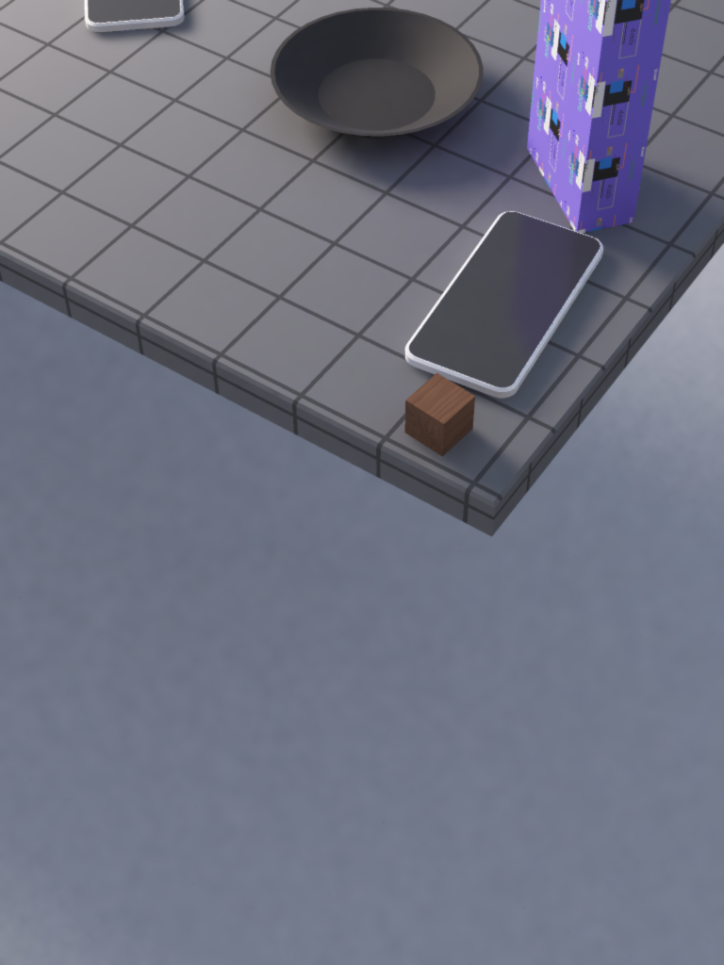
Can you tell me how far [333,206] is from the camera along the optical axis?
100.2 centimetres

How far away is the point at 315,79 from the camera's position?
1.077m

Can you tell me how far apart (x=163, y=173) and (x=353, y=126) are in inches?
5.23

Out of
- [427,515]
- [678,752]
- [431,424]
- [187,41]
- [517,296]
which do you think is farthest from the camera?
[427,515]

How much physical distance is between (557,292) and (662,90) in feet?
0.751

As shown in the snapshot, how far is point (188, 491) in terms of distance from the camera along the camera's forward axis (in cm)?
170.6

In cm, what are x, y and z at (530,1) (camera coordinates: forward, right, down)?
(114.6, 12.5, -35.7)

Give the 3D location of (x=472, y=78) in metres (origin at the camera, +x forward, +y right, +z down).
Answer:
(1.052, 0.075, -0.275)

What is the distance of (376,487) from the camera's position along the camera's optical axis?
170.8 cm

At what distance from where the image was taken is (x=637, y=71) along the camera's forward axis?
89.5cm

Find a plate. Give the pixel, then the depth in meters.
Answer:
(376, 72), 1.086 meters

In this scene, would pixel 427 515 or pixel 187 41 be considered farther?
pixel 427 515

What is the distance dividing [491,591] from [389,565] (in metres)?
0.112

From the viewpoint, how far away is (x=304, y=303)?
37.19 inches

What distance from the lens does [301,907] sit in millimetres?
1398

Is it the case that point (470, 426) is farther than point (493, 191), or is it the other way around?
point (493, 191)

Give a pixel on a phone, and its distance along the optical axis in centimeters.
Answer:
[504,303], 93.2 centimeters

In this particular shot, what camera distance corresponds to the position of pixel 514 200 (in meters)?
1.004

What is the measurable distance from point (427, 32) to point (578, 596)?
0.704 metres
